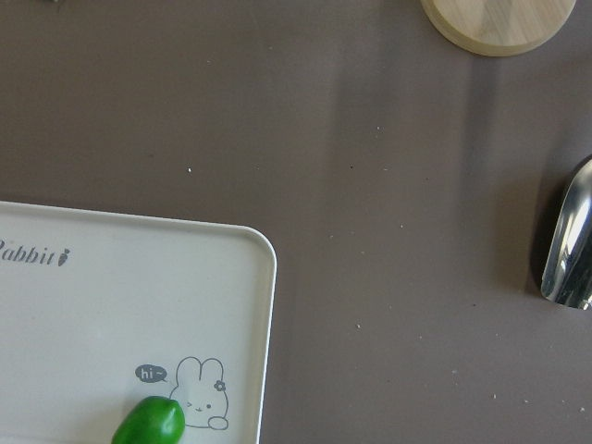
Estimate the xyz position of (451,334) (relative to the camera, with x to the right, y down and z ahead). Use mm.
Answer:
(141, 103, 389)

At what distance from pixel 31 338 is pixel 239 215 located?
219mm

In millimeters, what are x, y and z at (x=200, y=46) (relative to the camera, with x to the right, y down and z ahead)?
(-90, -162, 398)

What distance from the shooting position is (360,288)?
39.0 centimetres

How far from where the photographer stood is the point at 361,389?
1.271 feet

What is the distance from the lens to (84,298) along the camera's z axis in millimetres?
389

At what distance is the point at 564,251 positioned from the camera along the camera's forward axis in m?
0.371

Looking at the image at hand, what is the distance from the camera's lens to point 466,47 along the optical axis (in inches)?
15.50

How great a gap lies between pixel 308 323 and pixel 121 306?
17.1 centimetres

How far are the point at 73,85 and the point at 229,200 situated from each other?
0.181 m

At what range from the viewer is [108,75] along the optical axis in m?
0.397

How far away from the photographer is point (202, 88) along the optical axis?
15.61 inches

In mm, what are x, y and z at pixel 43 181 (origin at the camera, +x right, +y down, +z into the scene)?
(-235, -36, 394)

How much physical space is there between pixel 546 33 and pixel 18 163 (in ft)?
1.631

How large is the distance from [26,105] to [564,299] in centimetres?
52.1

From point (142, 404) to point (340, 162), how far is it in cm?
27.0

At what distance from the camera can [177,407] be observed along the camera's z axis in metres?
0.361

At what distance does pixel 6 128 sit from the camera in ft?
1.299
